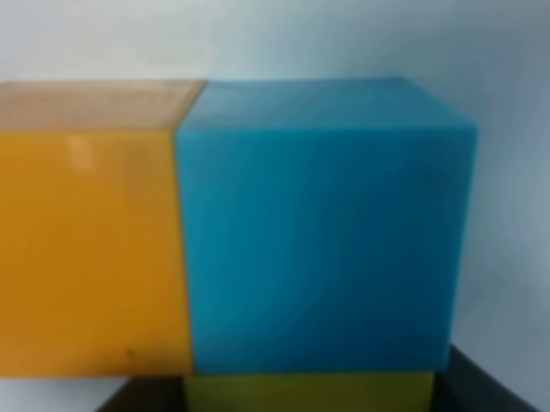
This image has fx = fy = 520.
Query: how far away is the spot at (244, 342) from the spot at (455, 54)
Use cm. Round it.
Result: 7
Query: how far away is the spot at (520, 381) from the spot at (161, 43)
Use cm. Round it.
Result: 9
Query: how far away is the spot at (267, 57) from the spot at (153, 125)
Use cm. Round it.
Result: 4
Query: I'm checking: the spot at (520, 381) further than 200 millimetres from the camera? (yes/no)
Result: no
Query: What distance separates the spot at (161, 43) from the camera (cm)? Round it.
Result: 10
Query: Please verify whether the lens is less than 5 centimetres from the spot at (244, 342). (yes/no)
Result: no
